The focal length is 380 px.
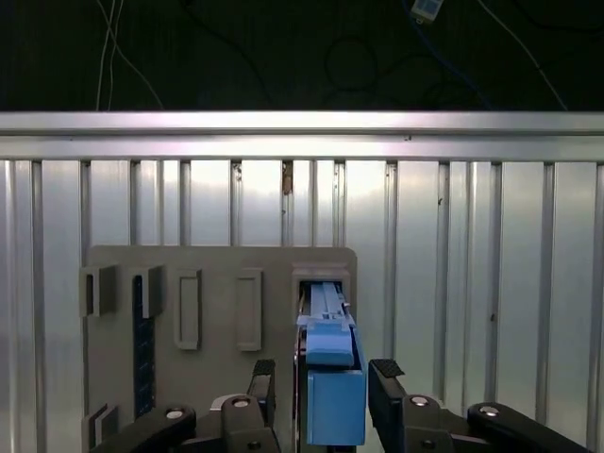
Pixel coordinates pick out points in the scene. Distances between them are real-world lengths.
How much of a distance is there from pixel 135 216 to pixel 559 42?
51.13 inches

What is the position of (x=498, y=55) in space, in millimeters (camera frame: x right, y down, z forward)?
(581, -512, 1082)

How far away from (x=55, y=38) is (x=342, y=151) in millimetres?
1261

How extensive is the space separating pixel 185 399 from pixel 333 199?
0.191 meters

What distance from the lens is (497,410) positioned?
10.7 centimetres

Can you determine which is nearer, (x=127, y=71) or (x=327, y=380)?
(x=327, y=380)

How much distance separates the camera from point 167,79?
3.672ft

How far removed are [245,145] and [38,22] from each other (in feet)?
4.150

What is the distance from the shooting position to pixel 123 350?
287 millimetres

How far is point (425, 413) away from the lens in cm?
10.3

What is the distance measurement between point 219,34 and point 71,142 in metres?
0.963

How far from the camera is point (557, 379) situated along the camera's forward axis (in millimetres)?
284

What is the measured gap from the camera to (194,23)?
43.55 inches

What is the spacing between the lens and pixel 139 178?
0.294 m

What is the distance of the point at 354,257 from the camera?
0.921 ft

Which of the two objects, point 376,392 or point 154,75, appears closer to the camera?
point 376,392

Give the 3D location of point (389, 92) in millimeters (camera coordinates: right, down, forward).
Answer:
(263, -404, 1096)

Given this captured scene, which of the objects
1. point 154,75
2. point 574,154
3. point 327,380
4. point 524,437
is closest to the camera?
point 524,437

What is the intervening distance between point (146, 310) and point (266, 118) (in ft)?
0.543

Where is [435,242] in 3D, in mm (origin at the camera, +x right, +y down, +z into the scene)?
(104, 9, 285)

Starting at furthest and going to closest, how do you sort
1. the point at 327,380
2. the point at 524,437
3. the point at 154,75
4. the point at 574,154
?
1. the point at 154,75
2. the point at 574,154
3. the point at 327,380
4. the point at 524,437

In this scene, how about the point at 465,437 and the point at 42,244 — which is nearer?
the point at 465,437

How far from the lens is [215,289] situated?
282 millimetres
